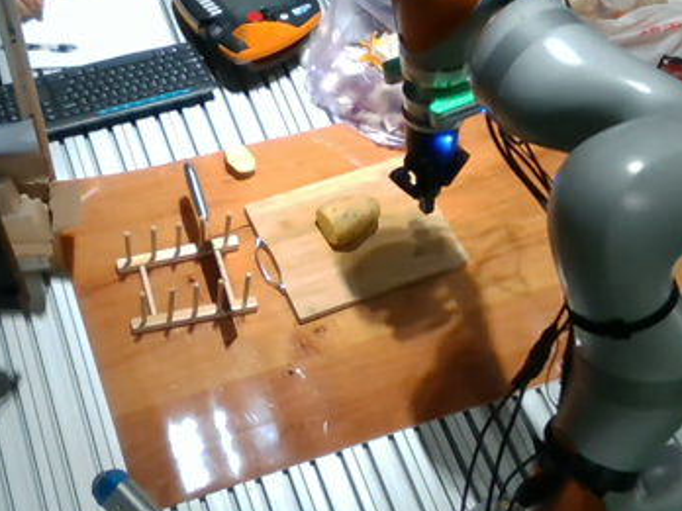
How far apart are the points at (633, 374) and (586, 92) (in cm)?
28.4
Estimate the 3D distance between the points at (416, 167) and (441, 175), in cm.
4.9
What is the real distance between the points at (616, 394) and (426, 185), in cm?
48.8
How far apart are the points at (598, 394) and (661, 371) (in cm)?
7.0
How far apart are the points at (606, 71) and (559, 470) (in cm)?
41.8
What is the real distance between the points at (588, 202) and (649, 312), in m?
0.13
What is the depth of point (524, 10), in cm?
93.0
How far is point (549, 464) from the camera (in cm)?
97.0
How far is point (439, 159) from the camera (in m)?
1.27
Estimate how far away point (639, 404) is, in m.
0.89
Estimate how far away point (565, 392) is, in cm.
97.1
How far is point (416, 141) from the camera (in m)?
1.23
